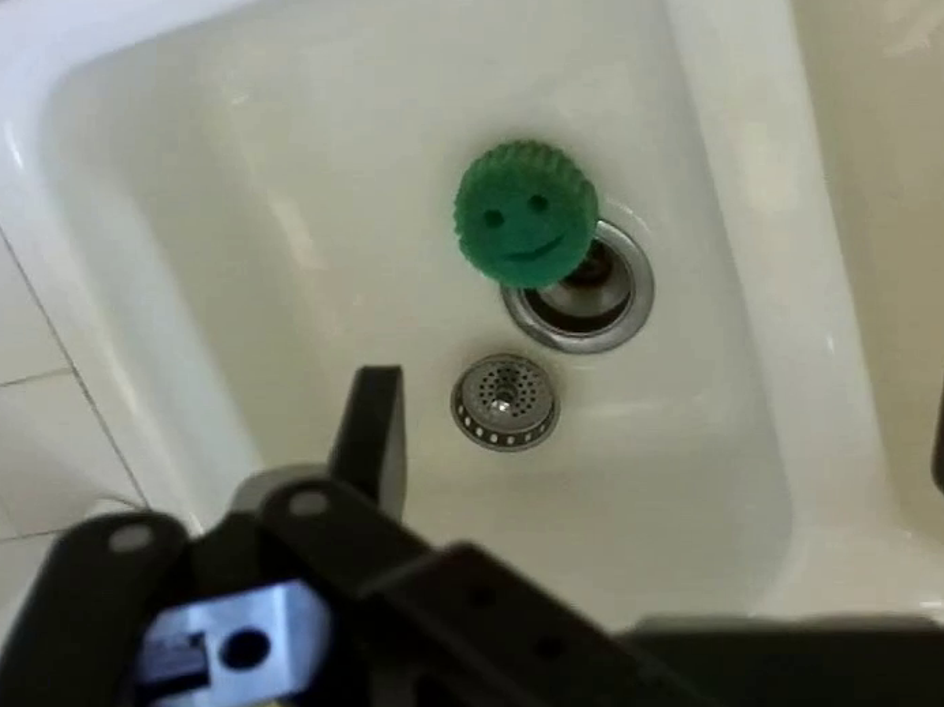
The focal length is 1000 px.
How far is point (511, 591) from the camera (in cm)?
9.2
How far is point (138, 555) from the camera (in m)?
0.10
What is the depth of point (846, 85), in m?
0.62
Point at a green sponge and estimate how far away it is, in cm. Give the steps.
Location: (529, 199)
Endpoints: (503, 285), (546, 144)
Size in the image = sqrt((546 - 503)^2 + (285 - 144)^2) = 147 px
Actual size: about 10.1 cm
Depth = focal length * actual size / size in the image = 1000 * 10.1 / 147 = 68.7 cm
